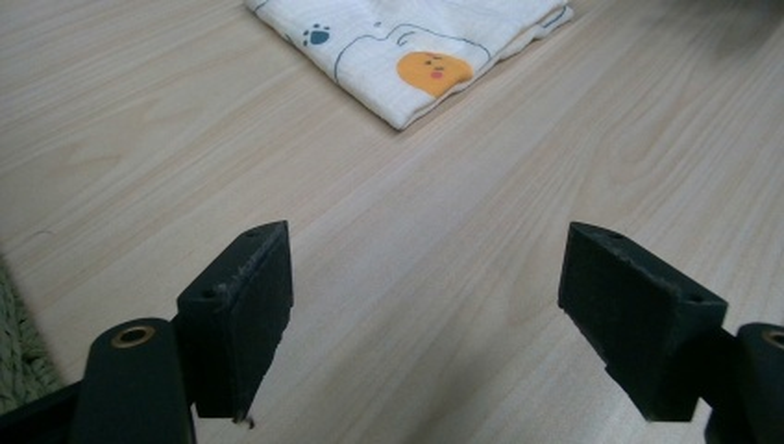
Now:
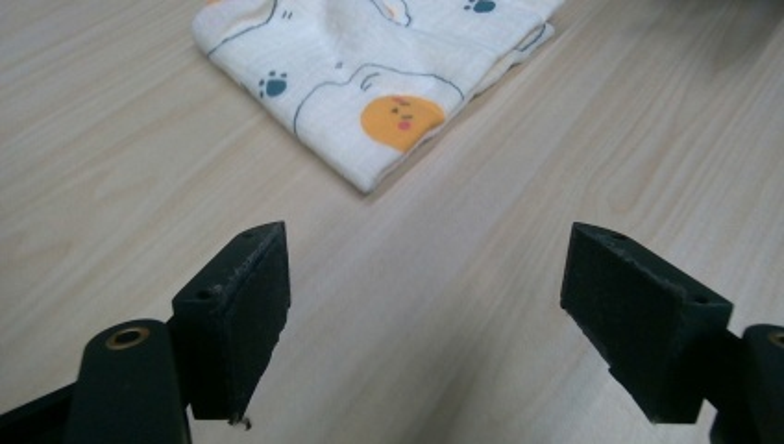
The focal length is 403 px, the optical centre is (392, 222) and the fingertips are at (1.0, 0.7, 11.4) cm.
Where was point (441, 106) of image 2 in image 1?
[469, 64]
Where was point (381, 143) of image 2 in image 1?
[415, 87]
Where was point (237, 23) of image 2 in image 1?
out of view
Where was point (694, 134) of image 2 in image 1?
[698, 105]
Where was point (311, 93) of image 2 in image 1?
[352, 43]
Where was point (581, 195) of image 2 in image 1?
[595, 146]
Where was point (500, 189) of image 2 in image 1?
[521, 136]
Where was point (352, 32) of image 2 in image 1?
out of view
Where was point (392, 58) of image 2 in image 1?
[427, 21]
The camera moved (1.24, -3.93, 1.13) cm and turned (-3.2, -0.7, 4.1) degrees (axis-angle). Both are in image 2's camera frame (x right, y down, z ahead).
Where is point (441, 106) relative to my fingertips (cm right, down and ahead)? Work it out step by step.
Same point in image 1: (469, 64)
Lens distortion: small
Without the rotation = (469, 64) rotated by (3.2, 0.7, -4.1) degrees = (463, 32)
Shift in y = 32 - 106 = -74 px
Pixels from centre = 32 - 222 = -190 px
Depth = (focal length × move down - pixels from centre × move ahead) / shift = (403 × (-3.93) - (-190) × 1.13) / (-74) = (-1583.79 - (-214.7)) / (-74) = -1369.09 / (-74) = 18.5 cm
Right of the camera = (x - centre x) × depth / focal length = (441 - 392) × 18.5 / 403 = 2.2 cm
Down from the camera = (y - centre y) × depth / focal length = (106 - 222) × 18.5 / 403 = -5.3 cm
From the fingertips = (right, down, depth) - fingertips = (2.2, -5.3, 18.5) - (1.0, 0.7, 11.4) = (1.2, -6.0, 7.1) cm
Is that point where the fingertips would close? no
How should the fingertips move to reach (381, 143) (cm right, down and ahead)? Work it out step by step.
Same point in image 1: (415, 87)
Lens distortion: small
Without the rotation = (415, 87) rotated by (3.2, 0.7, -4.1) degrees = (410, 60)
Shift in y = 60 - 143 = -83 px
Pixels from centre = 60 - 222 = -162 px
Depth = (focal length × move down - pixels from centre × move ahead) / shift = (403 × (-3.93) - (-162) × 1.13) / (-83) = (-1583.79 - (-183.06)) / (-83) = -1400.73 / (-83) = 16.9 cm
Right of the camera = (x - centre x) × depth / focal length = (381 - 392) × 16.9 / 403 = -0.5 cm
Down from the camera = (y - centre y) × depth / focal length = (143 - 222) × 16.9 / 403 = -3.3 cm
From the fingertips = (right, down, depth) - fingertips = (-0.5, -3.3, 16.9) - (1.0, 0.7, 11.4) = (-1.5, -4.0, 5.5) cm
Is that point where the fingertips would close? no
